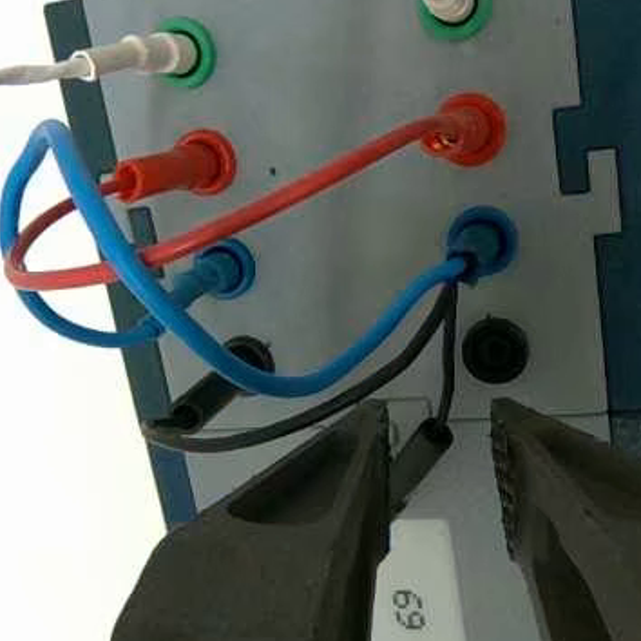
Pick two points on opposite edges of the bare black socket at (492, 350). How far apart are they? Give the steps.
True size ~ 1.4 cm
Edge pixels: (462, 350), (529, 350)
Apparent size = 529 - 462 = 67 px
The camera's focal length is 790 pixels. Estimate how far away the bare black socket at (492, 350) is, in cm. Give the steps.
Distance = focal length * true size / apparent size = 790 * 1.4 / 67 = 16.5 cm
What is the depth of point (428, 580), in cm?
18.2
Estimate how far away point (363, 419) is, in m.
0.126
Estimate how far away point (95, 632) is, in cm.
32.5
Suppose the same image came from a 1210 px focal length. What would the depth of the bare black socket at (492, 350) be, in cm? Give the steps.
Distance = focal length * true size / apparent size = 1210 * 1.4 / 67 = 25.3 cm
